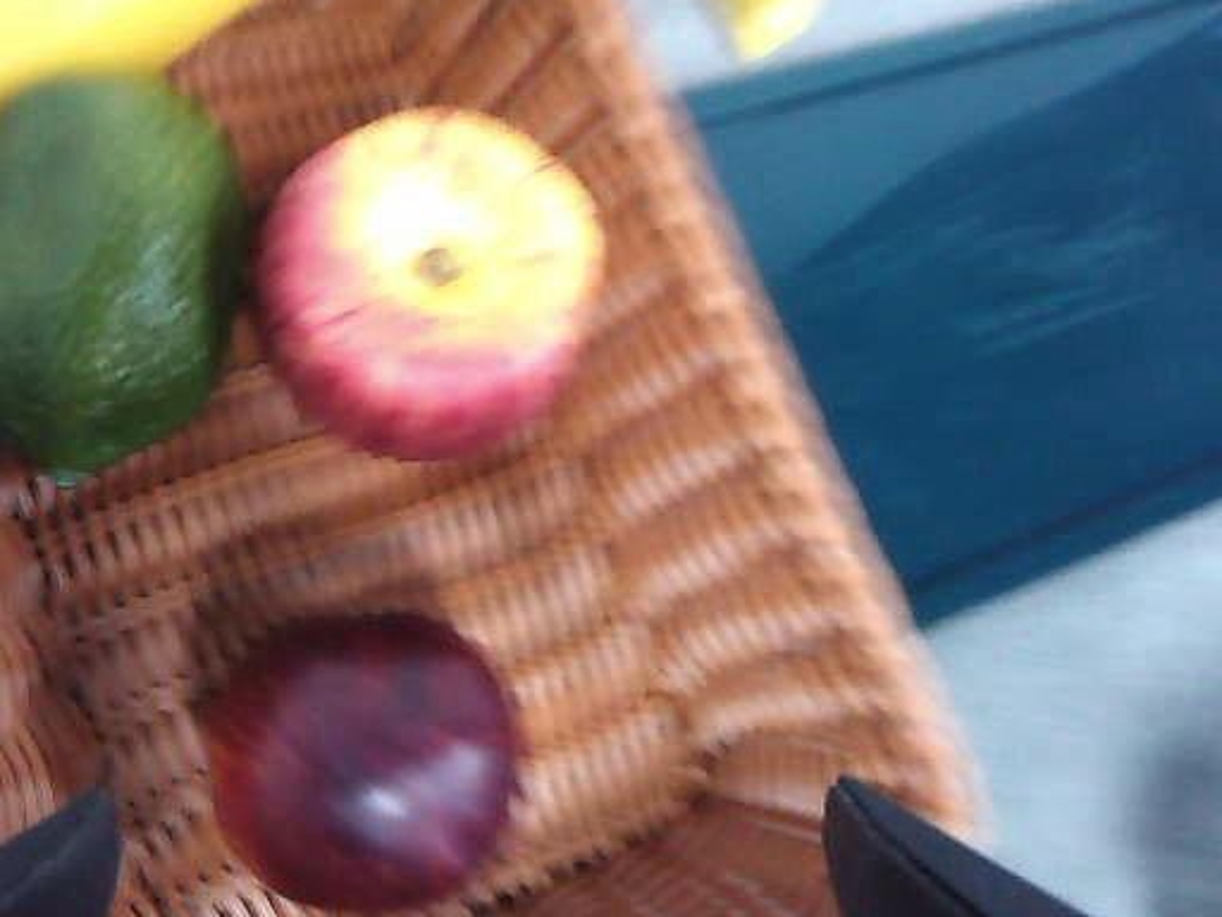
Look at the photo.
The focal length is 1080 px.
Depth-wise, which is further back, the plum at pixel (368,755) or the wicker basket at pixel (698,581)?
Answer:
The wicker basket is more distant.
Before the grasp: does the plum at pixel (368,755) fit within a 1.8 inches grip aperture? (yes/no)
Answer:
no
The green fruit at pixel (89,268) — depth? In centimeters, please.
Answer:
That's 20.6 centimeters.
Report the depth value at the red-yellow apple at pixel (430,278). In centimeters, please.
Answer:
I'd estimate 20.8 centimeters.
